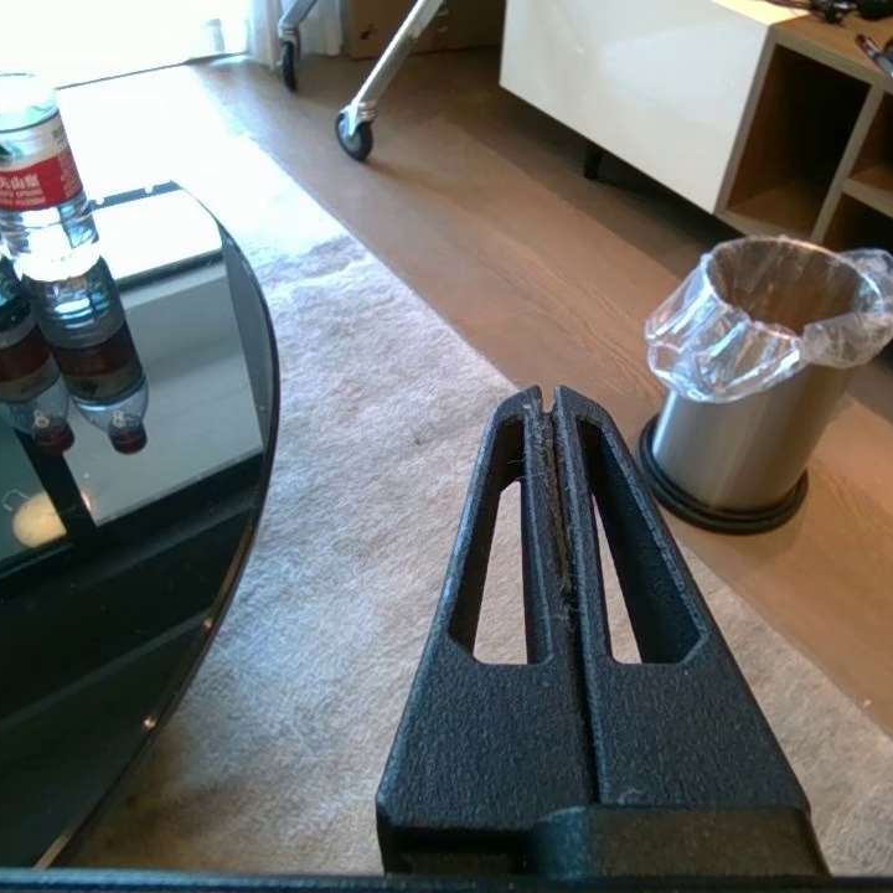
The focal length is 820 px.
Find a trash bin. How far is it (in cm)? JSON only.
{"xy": [733, 357], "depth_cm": 82.8}
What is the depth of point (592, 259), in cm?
147.2
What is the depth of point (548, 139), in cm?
178.4
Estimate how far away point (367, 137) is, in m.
1.649
